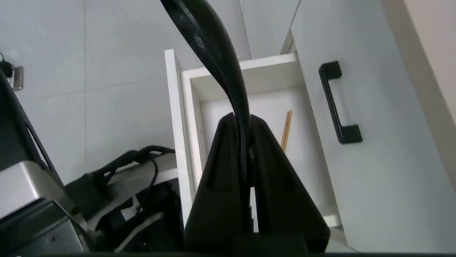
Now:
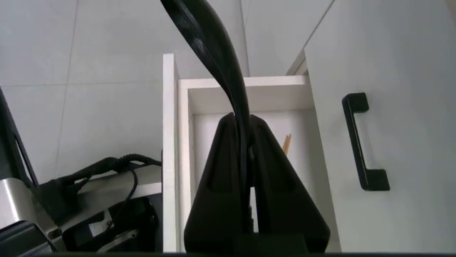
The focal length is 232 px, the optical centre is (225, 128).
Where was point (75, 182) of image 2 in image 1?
[104, 175]
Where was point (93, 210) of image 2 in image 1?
[123, 197]
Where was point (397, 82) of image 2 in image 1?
[357, 48]
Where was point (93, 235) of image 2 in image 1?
[125, 219]
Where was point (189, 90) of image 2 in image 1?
[191, 79]
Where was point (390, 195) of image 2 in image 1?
[364, 146]
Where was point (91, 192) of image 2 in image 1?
[119, 182]
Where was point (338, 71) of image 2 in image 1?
[318, 45]
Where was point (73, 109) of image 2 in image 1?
[93, 112]
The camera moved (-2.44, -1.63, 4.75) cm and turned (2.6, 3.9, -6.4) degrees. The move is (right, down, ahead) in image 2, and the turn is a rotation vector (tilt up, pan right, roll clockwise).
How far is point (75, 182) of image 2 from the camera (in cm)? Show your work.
Match in image 1: (104, 175)
Lens distortion: small
Without the rotation = (104, 175) rotated by (-2.6, -3.9, 6.4) degrees = (77, 173)
Shift in y = 173 - 182 = -9 px, too small to triangulate
Depth: about 61.4 cm
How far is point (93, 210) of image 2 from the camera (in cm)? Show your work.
Match in image 1: (123, 197)
Lens distortion: small
Without the rotation = (123, 197) rotated by (-2.6, -3.9, 6.4) degrees = (94, 198)
Shift in y = 198 - 210 = -12 px
Pixels from centre = 198 - 128 = 70 px
Depth = (focal length * move down - pixels from centre * move ahead) / shift = (232 * (-1.63) - 70 * 4.75) / (-12) = (-378.16 - 332.5) / (-12) = -710.66 / (-12) = 59.2 cm
